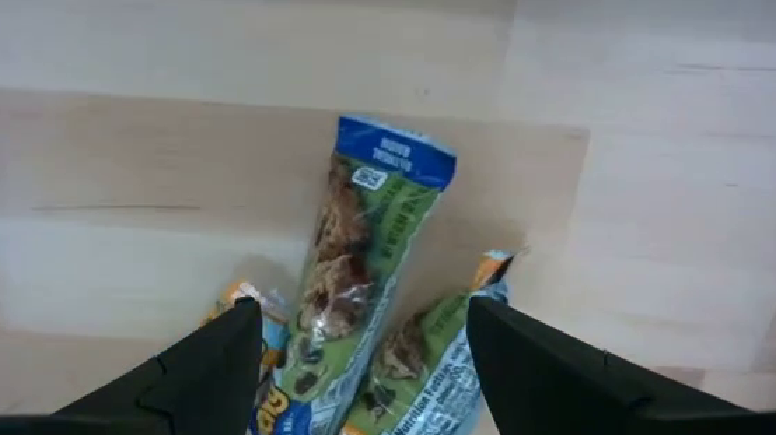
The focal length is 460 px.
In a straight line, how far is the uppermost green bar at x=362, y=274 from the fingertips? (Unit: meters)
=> 0.028 m
